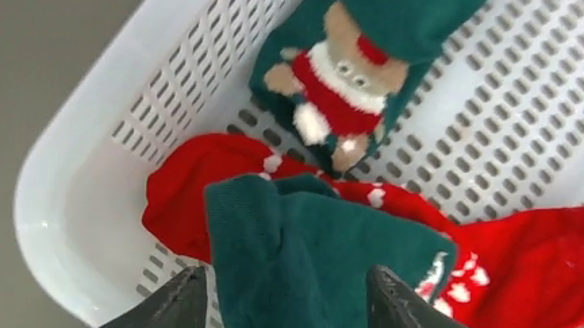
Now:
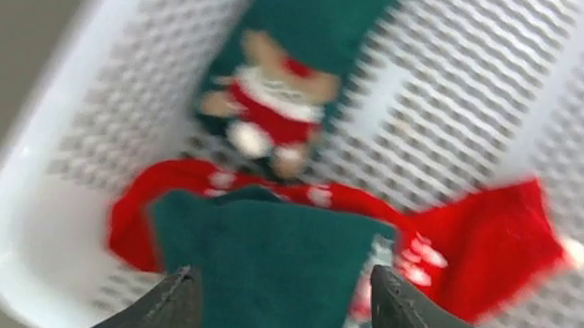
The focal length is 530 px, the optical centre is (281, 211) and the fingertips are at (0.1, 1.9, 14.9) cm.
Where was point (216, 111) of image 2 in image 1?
[276, 86]
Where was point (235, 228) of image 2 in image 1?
[296, 222]
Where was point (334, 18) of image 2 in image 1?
[423, 3]
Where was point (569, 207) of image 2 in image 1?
out of view
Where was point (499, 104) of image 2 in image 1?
[562, 122]
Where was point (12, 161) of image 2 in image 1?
[65, 115]
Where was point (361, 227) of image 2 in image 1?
[412, 234]
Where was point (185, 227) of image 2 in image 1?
[250, 215]
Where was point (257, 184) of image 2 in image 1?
[311, 173]
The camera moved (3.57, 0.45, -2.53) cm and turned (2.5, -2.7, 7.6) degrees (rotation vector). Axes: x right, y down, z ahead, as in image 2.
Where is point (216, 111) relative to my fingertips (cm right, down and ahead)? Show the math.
Same point in image 1: (276, 86)
Lens distortion: small
Without the rotation = (276, 86) rotated by (-2.5, 2.7, -7.6) degrees = (286, 110)
Disparity in x = 286 - 216 = 70 px
Pixels from centre = 286 - 281 = 5 px
Depth = (focal length * move right - pixels from centre * move ahead) / disparity = (530 * 3.57 - 5 * (-2.53)) / 70 = (1892.1 - (-12.65)) / 70 = 1904.75 / 70 = 27.2 cm
Right of the camera = (x - centre x) * depth / focal length = (216 - 281) * 27.2 / 530 = -3.3 cm
Down from the camera = (y - centre y) * depth / focal length = (111 - 211) * 27.2 / 530 = -5.1 cm
From the fingertips = (right, down, depth) - fingertips = (-3.3, -5.1, 27.2) - (0.1, 1.9, 14.9) = (-3.4, -7.0, 12.3) cm
Is that point where the fingertips would close? no
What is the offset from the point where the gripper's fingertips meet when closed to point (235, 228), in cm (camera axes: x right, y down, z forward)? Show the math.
Same point in image 1: (296, 222)
Lens distortion: small
Without the rotation = (296, 222) rotated by (-2.5, 2.7, -7.6) degrees = (324, 241)
Disparity in x = 324 - 235 = 89 px
Pixels from centre = 324 - 281 = 43 px
Depth = (focal length * move right - pixels from centre * move ahead) / disparity = (530 * 3.57 - 43 * (-2.53)) / 89 = (1892.1 - (-108.79)) / 89 = 2000.89 / 89 = 22.5 cm
Right of the camera = (x - centre x) * depth / focal length = (235 - 281) * 22.5 / 530 = -2.0 cm
Down from the camera = (y - centre y) * depth / focal length = (228 - 211) * 22.5 / 530 = 0.7 cm
From the fingertips = (right, down, depth) - fingertips = (-2.0, 0.7, 22.5) - (0.1, 1.9, 14.9) = (-2.1, -1.2, 7.6) cm
Is that point where the fingertips would close? no
